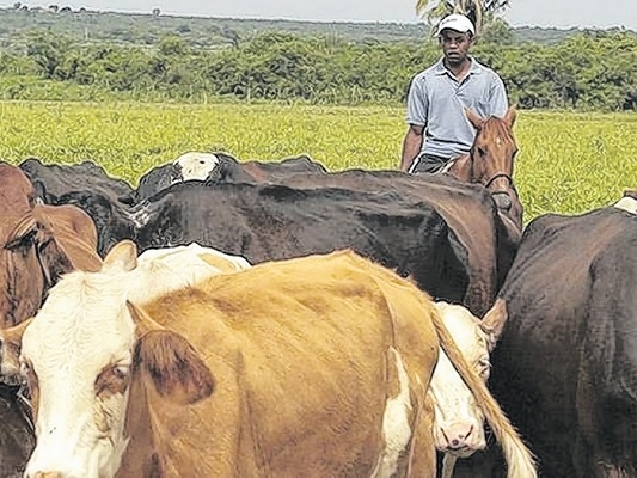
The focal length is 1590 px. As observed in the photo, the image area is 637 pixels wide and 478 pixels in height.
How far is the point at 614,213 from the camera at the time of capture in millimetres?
8019

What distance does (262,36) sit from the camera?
2777 inches

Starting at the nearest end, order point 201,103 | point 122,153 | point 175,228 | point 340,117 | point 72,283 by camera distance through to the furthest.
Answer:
point 72,283 < point 175,228 < point 122,153 < point 340,117 < point 201,103

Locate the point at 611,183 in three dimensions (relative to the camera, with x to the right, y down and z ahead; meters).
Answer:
(4.78, -0.91, 26.31)

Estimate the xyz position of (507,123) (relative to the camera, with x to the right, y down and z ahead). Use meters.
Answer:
(1.34, -0.82, 11.38)

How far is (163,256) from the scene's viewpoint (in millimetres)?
5951

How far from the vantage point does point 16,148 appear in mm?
30161

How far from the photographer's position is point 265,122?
42.2 m

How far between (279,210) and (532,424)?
1.68m

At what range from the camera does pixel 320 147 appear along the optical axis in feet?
110

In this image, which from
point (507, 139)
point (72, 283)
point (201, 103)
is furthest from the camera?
point (201, 103)

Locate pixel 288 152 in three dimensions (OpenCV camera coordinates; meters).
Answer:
(-0.59, -1.72, 31.68)

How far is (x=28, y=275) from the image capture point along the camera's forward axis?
5624 millimetres

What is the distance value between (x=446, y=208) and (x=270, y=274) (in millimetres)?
3942

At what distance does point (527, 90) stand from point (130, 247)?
53.2 meters

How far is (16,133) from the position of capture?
113 feet

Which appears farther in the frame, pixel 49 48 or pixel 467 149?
pixel 49 48

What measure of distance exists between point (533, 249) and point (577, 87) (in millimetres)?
50287

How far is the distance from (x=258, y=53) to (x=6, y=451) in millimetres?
60682

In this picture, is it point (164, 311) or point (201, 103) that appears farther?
point (201, 103)

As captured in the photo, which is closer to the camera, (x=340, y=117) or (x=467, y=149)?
(x=467, y=149)

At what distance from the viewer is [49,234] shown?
5.86 m

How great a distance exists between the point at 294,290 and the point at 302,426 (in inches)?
22.3
